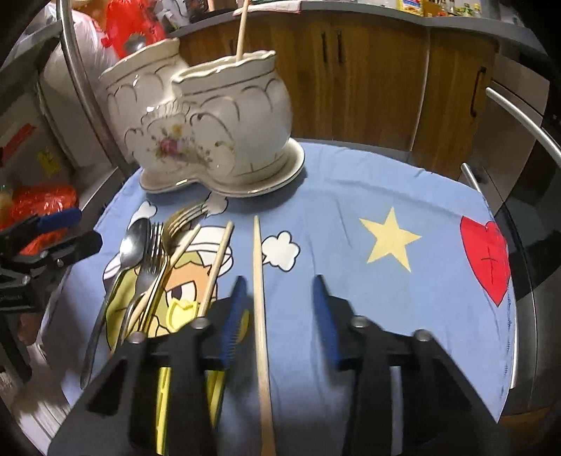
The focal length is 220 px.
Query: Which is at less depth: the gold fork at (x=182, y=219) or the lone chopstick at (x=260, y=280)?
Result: the lone chopstick
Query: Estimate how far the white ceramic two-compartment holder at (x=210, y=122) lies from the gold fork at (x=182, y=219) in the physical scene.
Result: approximately 9.0 centimetres
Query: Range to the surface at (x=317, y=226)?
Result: approximately 16.4 centimetres
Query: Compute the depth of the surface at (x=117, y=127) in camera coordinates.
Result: approximately 13.7 centimetres
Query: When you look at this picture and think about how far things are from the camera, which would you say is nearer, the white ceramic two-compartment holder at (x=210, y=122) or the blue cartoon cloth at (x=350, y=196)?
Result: the white ceramic two-compartment holder
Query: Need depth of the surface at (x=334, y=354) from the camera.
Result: approximately 6.3 centimetres
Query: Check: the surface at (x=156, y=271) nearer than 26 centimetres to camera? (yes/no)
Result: yes
